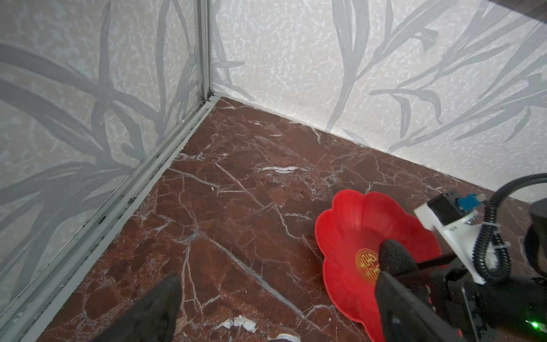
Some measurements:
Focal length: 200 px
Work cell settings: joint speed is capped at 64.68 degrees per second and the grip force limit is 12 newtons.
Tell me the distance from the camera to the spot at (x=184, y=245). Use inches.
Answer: Approximately 12.8 inches.
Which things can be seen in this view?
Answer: A red scalloped bowl with a gold design, a dark oval object, a black and white robot arm with a cable, a brown marble-look surface and pale leaf-patterned panels.
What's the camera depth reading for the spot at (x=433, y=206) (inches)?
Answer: Approximately 9.5 inches.
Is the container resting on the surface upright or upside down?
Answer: upright
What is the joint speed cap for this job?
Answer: The joint speed is capped at 64.68 degrees per second.
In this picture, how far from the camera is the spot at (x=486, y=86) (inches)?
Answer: Approximately 18.1 inches.
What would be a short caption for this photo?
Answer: Robot arm reaching over a red bowl
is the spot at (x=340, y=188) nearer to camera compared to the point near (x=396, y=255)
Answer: Nope.
